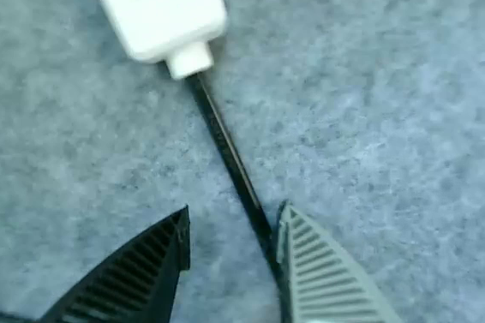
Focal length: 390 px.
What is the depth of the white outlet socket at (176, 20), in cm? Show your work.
Physical span: about 2.9 cm
Edge pixels: (109, 20), (226, 20)
Span in pixels = 226 - 109 = 117 px
Distance from the camera = focal length * physical span / span in pixels = 390 * 2.9 / 117 = 9.7 cm
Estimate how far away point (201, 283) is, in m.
0.123
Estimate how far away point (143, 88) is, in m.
0.118
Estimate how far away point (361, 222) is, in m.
0.114
